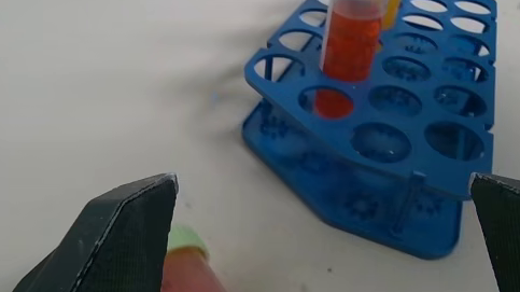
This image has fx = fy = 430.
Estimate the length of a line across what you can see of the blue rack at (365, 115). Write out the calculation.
Physical span ≈ 13.3 cm
Opposite edges: (255, 109), (493, 122)
Span in the image = √((493 − 255)² + (122 − 109)²) = 238 px
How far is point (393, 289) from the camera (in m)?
0.188
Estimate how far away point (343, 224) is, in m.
0.208
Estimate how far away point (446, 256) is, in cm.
20.2
